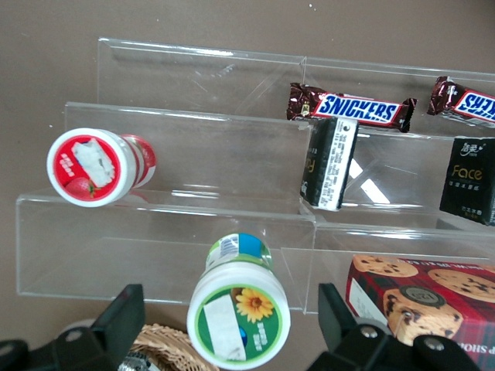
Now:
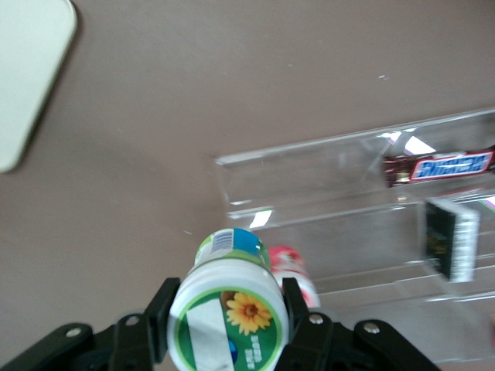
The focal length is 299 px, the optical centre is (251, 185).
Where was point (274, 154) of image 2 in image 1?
[174, 56]
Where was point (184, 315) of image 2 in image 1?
moved
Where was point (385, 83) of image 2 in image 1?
[313, 13]
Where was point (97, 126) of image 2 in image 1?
out of view
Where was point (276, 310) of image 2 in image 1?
moved
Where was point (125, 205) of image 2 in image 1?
out of view
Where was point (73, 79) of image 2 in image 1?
out of view
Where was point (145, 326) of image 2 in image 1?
on the gripper
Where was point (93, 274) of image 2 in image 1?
out of view
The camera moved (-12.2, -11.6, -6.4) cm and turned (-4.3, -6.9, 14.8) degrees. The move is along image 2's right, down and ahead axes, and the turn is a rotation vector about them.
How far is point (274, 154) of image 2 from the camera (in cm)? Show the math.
In image 1: (174, 56)
Lens distortion: small
Without the rotation = (174, 56) rotated by (4.3, 6.9, -14.8) degrees = (176, 53)
Shift in y = 53 - 154 = -101 px
Pixels from centre = 53 - 185 = -132 px
Depth = (focal length · move down - pixels from centre · move ahead) / shift = (299 · (-11.6) - (-132) · (-6.4)) / (-101) = (-3468.4 - 844.8) / (-101) = -4313.2 / (-101) = 42.7 cm
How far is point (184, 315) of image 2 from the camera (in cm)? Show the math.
In image 1: it moved, so can't triangulate
Depth ≈ 12.5 cm
